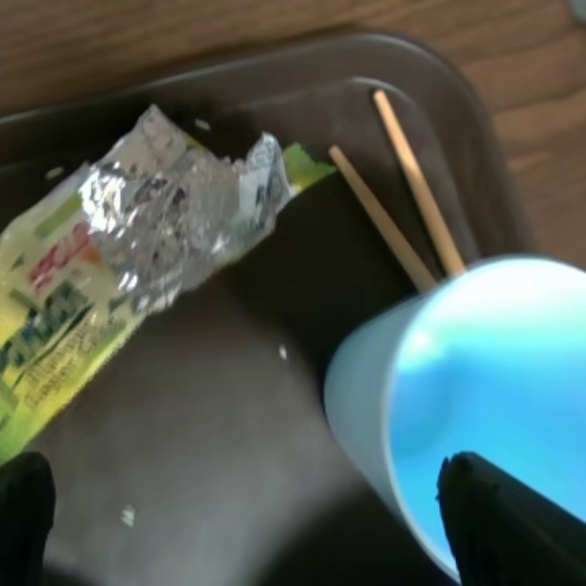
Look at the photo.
Turn the picture a quarter turn clockwise: would the yellow-green wrapper at (103, 269) be above or below the chopsticks at (422, 188)?
above
To reach the light-blue cup at (524, 409) starting at the yellow-green wrapper at (103, 269), which would be the wrong way to move in the image, right or left?
left
Which would survive longer if the image were gradually cropped from the left: the chopsticks at (422, 188) or the light-blue cup at (524, 409)?
the light-blue cup
